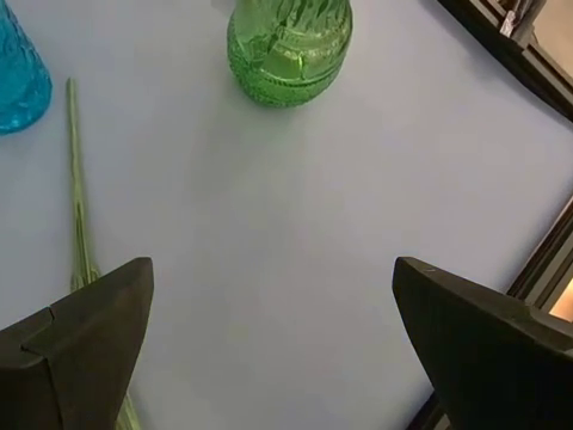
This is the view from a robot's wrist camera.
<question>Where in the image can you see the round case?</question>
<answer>Not in frame</answer>
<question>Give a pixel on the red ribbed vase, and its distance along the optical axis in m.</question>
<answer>Can't see any red ribbed vase</answer>
